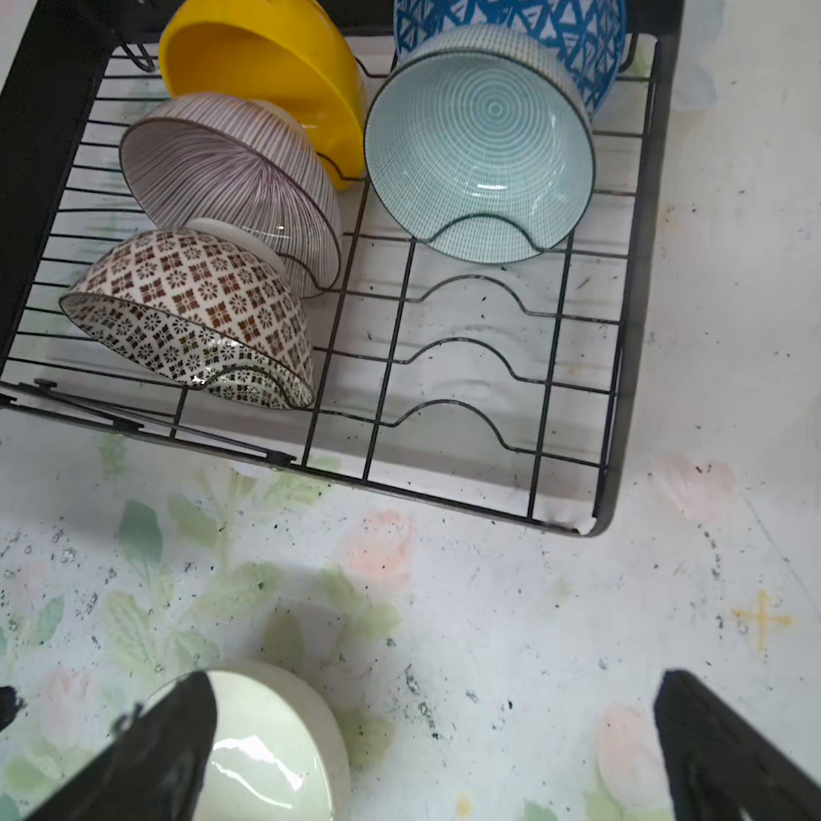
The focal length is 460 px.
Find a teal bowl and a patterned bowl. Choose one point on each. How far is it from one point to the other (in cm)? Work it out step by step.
Teal bowl: at (479, 152), depth: about 25.9 cm
Patterned bowl: at (178, 297), depth: about 18.4 cm
Offset across the image: about 16.1 cm
Depth offset = 25.9 - 18.4 = 7.5 cm
Total distance = sqrt(offset across the image^2 + depth offset^2) = sqrt(16.1^2 + 7.5^2) = 17.8 cm
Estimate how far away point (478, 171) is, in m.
0.263
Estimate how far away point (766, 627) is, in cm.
22.3
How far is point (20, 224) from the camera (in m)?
0.310
